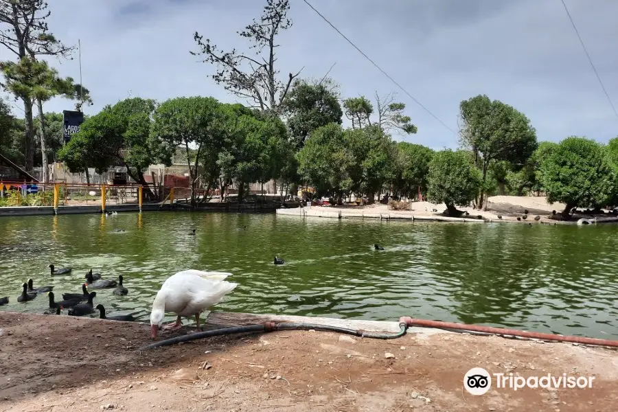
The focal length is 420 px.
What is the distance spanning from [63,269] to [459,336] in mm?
11551

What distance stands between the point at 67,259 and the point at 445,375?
563 inches

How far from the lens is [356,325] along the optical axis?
19.5ft

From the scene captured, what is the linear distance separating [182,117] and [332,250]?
25.1 m

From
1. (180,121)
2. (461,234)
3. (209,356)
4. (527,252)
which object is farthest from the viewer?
(180,121)

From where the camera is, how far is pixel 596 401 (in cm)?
381

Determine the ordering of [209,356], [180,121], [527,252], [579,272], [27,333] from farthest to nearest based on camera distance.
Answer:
1. [180,121]
2. [527,252]
3. [579,272]
4. [27,333]
5. [209,356]

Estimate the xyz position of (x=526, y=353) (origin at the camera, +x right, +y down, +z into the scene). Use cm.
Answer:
(256, 174, 495)

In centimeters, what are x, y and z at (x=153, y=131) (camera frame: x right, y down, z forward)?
(-1416, -678, 3825)

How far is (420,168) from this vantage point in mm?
56438

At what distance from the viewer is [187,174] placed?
6506cm

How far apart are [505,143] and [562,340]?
43.6 metres

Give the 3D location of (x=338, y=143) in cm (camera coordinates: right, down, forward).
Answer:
(310, -661, 4466)

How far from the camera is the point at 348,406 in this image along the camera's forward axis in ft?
12.2

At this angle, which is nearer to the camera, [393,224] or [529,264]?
[529,264]

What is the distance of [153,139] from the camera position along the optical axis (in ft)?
125

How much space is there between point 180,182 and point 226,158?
23.4 metres

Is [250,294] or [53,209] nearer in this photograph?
[250,294]

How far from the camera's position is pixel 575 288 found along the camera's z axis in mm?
11555

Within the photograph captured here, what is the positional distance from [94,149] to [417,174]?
128 ft

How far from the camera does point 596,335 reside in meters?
7.88

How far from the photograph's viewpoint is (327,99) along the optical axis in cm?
5591
